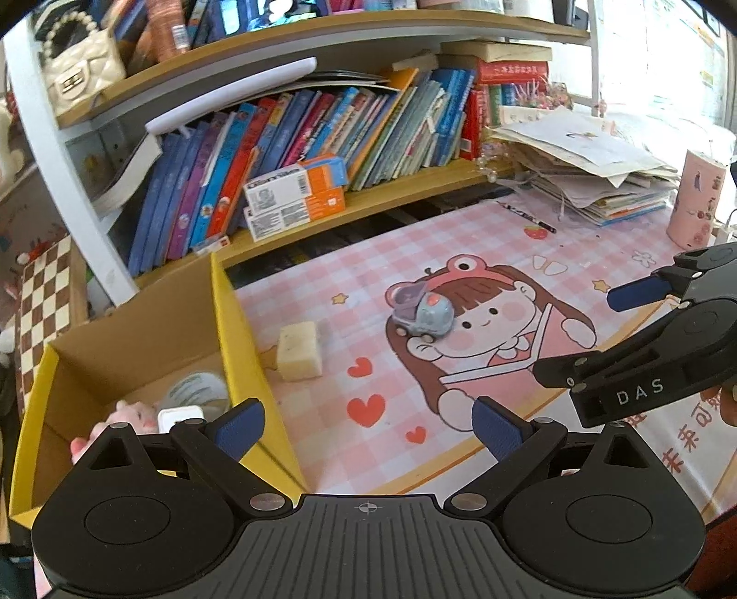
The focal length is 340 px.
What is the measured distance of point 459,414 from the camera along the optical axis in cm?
28.3

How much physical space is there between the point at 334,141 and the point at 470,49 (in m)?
0.344

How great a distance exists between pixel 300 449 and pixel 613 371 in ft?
0.815

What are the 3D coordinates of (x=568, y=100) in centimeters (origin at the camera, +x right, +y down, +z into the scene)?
(43.0, -47.0, 54.2)

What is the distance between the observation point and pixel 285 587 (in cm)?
3.8

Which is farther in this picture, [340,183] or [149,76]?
[340,183]

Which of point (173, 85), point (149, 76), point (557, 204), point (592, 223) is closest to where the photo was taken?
point (149, 76)

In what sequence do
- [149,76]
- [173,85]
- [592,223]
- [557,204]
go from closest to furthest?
[149,76] < [173,85] < [592,223] < [557,204]

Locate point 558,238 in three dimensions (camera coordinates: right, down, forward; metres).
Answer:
(0.283, -0.119, 0.450)

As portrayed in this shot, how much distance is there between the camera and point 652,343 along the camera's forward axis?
0.108m

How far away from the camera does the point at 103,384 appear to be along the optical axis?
12.82 inches

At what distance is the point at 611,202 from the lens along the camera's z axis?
0.428 m

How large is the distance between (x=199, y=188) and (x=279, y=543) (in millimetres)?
518

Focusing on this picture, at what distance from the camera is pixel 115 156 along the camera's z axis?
0.480m

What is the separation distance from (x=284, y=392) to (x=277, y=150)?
358mm

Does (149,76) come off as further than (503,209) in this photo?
No

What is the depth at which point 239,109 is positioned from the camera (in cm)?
40.3

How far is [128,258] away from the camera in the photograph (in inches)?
18.15

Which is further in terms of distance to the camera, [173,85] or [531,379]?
[173,85]

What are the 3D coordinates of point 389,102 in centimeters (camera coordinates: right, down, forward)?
(3.1, -34.5, 47.5)

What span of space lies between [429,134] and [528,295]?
0.351 meters

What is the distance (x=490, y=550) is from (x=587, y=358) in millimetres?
134

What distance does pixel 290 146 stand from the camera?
1.540 feet
